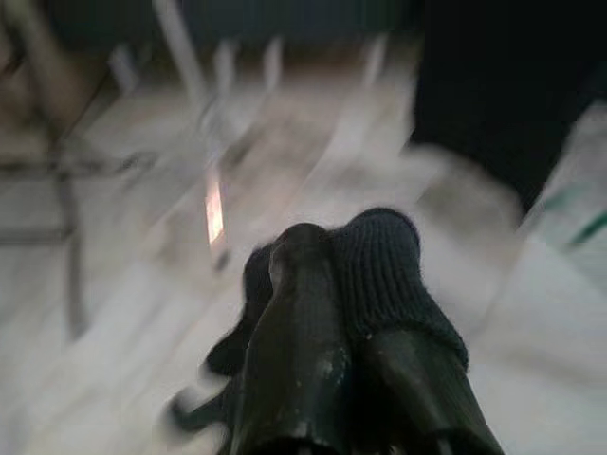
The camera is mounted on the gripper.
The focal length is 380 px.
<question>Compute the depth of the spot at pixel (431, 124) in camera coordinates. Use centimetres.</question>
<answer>90.6</answer>
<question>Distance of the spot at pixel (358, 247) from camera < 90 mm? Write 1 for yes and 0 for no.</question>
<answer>1</answer>
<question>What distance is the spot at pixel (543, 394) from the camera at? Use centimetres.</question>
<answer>82.7</answer>
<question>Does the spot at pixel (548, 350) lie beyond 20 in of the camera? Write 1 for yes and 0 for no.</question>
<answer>1</answer>
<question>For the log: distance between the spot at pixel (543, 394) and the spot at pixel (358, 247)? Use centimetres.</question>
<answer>97.6</answer>
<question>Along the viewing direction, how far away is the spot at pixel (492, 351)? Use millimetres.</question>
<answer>870</answer>
